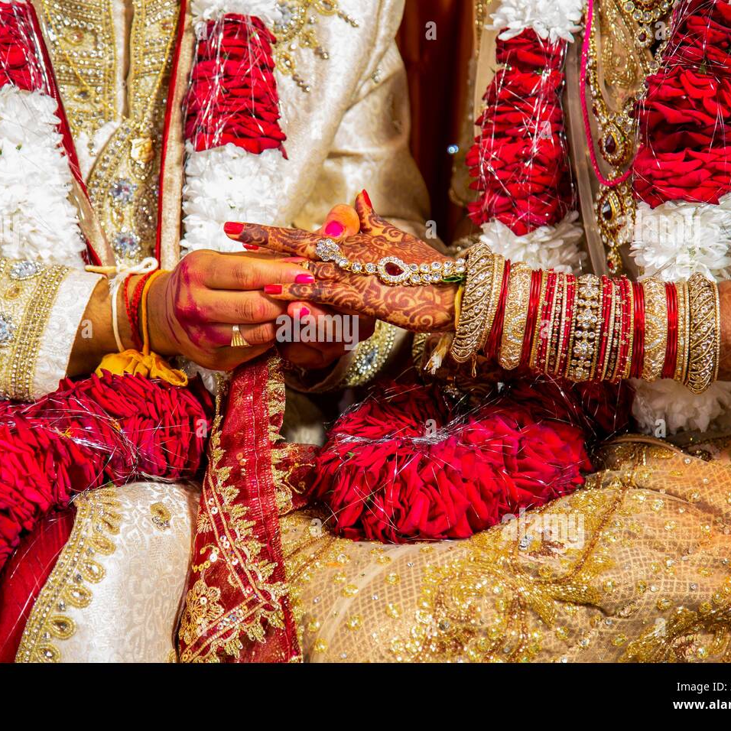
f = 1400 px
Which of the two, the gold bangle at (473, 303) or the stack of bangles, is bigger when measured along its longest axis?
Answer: stack of bangles
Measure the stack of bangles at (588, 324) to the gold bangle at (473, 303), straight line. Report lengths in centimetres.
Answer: 7.2
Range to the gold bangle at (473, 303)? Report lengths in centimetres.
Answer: 87.7
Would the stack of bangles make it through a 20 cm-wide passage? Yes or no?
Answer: Yes.
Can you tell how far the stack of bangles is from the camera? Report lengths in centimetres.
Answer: 87.0
